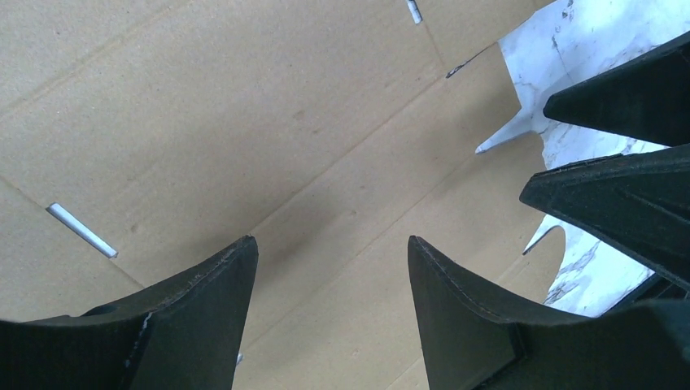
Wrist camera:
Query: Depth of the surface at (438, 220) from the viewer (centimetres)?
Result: It's 21.1 cm away.
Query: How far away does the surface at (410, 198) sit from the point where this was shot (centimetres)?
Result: The camera is 19.9 cm from the surface at (410, 198).
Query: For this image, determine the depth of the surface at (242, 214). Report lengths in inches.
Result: Approximately 6.5 in.
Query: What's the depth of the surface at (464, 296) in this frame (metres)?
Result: It's roughly 0.083 m from the lens.
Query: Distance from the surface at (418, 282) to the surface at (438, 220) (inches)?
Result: About 3.6 in, straight-line.
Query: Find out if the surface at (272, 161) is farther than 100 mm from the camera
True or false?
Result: True.
